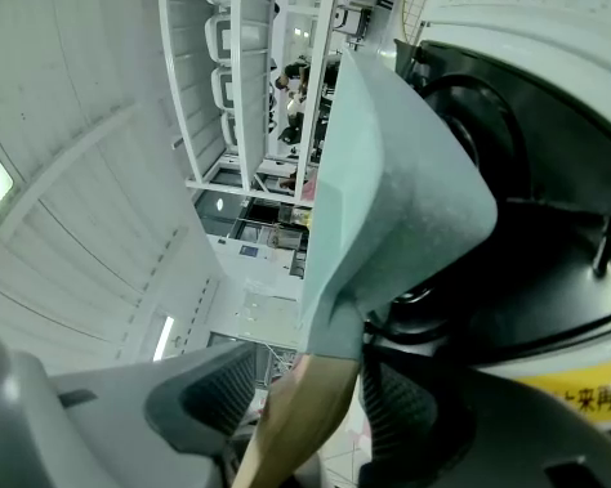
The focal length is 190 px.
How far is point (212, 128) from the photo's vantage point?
1.480 metres

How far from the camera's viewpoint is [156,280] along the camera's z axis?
7.646ft

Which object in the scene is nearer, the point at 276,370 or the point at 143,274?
the point at 143,274

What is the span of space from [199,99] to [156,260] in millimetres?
2226

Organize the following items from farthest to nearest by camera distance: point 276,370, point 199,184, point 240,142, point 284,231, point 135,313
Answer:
point 284,231, point 276,370, point 135,313, point 199,184, point 240,142

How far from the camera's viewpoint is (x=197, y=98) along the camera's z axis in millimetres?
1160

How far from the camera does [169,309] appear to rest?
2.797m

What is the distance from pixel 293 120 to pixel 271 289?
3.453m

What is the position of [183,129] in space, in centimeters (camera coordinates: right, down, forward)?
(-85.6, -81.5, 115.1)

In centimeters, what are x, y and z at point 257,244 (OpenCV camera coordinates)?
(-125.0, -0.4, 498.1)

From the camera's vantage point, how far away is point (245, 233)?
527.1 cm

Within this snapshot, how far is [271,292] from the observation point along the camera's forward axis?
4.401 meters

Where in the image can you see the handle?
(295, 428)

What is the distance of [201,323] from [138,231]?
2.722 metres

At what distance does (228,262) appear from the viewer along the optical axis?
472.6cm

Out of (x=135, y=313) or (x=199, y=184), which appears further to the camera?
(x=135, y=313)

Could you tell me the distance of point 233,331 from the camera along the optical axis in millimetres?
4000

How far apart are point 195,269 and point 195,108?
10.282ft
